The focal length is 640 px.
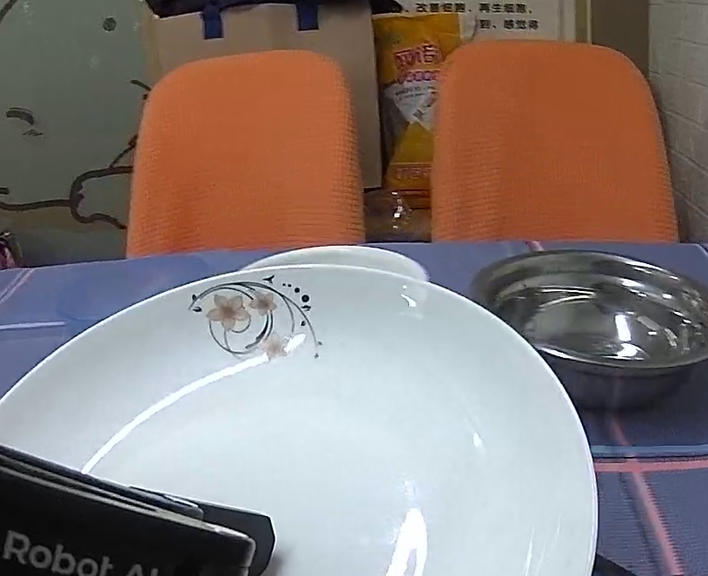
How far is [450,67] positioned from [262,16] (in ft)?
1.356

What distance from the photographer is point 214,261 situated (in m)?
0.533

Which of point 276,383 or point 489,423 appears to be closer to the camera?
point 489,423

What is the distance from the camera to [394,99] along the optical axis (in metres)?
1.248

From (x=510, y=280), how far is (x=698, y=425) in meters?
0.136

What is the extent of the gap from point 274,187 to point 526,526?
2.756 ft

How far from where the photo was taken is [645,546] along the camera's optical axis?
0.226 metres

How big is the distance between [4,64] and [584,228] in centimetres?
140.0

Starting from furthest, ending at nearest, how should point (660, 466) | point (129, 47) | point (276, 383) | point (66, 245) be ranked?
point (66, 245), point (129, 47), point (660, 466), point (276, 383)

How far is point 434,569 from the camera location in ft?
0.431

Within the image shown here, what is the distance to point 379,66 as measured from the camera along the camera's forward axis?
125.9cm

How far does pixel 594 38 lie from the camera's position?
50.30 inches

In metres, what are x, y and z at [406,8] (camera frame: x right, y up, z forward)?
(0.110, 0.595, 1.283)

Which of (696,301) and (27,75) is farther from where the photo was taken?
(27,75)

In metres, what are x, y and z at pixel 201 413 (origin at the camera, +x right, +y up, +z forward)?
(-0.045, -0.037, 0.186)

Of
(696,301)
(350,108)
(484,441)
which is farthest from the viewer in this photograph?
(350,108)

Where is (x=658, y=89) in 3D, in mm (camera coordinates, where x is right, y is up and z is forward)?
(635, 437, 1220)

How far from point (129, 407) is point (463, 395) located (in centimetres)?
10.1

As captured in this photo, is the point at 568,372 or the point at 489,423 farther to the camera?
the point at 568,372

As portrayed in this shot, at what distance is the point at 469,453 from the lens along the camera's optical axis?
0.487ft

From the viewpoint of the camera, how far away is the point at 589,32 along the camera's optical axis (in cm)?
127.3

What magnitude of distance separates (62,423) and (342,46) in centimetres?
109.6

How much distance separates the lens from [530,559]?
0.116 metres
